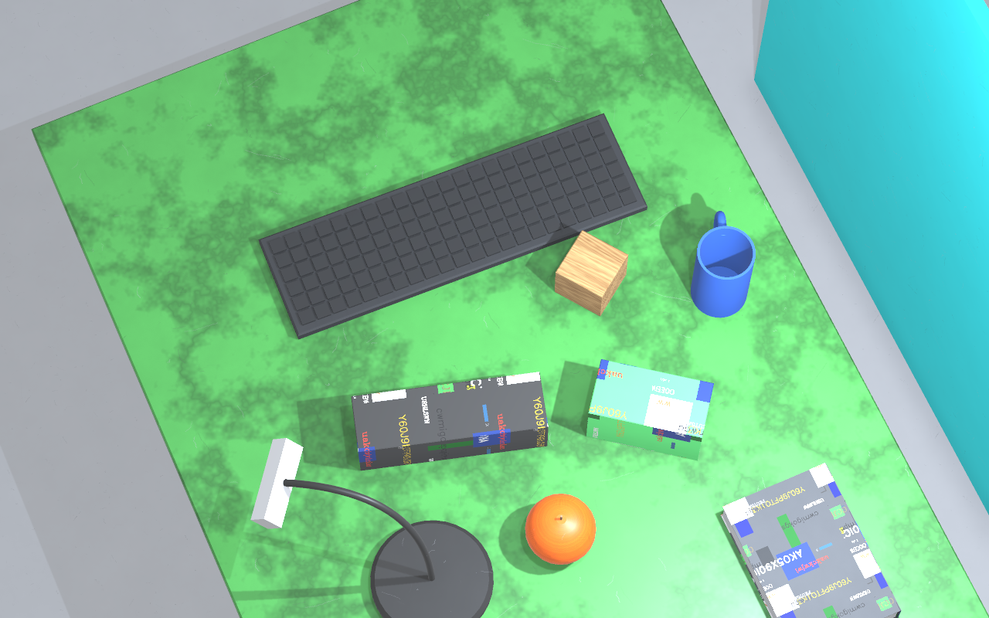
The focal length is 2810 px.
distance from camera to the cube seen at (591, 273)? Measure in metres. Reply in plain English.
Approximately 3.18 meters.
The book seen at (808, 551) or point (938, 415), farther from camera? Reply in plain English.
It's point (938, 415).
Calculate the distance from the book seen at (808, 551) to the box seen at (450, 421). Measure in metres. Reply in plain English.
Best guess: 0.42 meters.
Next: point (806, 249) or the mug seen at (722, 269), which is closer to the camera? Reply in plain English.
Closer: the mug seen at (722, 269)
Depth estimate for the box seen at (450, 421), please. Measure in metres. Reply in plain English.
About 3.11 meters.
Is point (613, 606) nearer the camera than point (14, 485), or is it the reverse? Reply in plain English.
Point (613, 606) is nearer the lens.
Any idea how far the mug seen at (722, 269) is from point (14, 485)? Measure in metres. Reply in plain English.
Approximately 1.18 meters.
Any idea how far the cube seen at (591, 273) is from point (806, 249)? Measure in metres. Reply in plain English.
The distance is about 0.93 meters.
